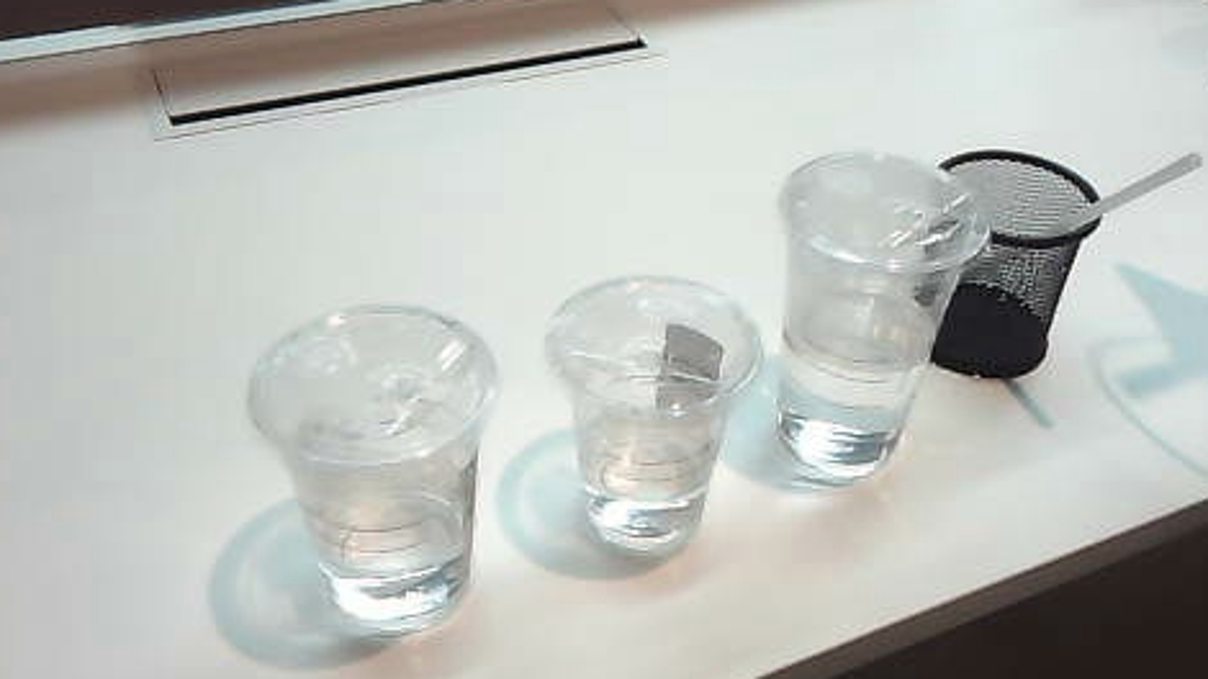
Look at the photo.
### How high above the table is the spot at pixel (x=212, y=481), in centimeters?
0.0 centimetres.

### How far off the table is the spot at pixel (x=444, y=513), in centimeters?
7.0 centimetres.

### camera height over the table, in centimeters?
43.9 centimetres.

